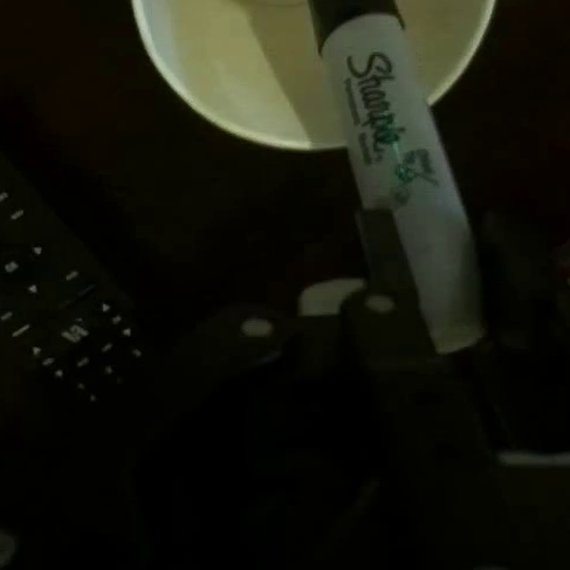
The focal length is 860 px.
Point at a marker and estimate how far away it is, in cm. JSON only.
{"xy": [403, 172], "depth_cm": 18.1}
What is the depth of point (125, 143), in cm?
33.9
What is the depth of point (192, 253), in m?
0.361
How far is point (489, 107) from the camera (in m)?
0.346
